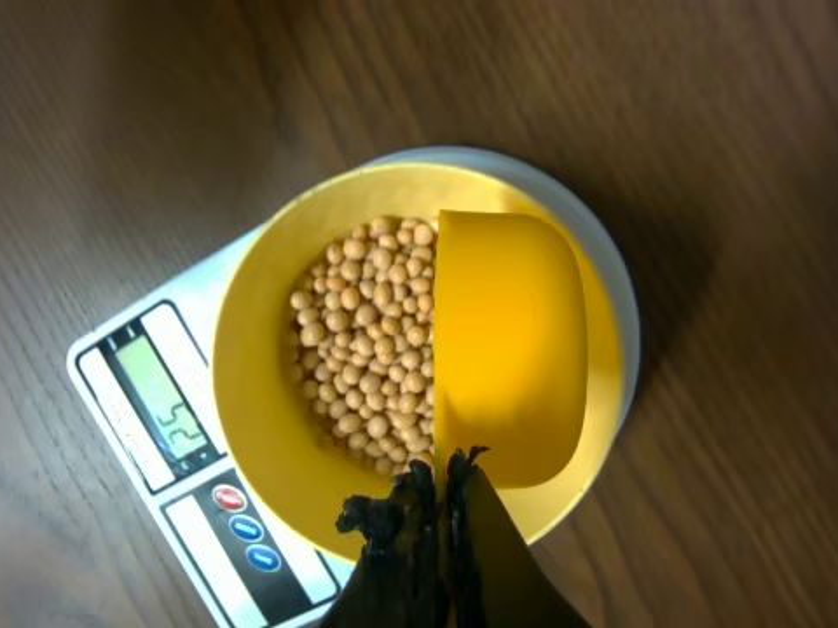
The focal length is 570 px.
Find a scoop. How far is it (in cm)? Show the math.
Location: (508, 293)
Endpoints: (511, 215), (511, 487)
Apparent size = 487 - 215 = 272 px
Real size ≈ 6.0 cm
Depth = focal length · real size / apparent size = 570 · 6.0 / 272 = 12.6 cm
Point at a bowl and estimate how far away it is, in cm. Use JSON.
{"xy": [302, 478], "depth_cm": 18.3}
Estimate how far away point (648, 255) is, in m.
0.237
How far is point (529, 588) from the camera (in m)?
0.061
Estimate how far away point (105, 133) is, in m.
0.245
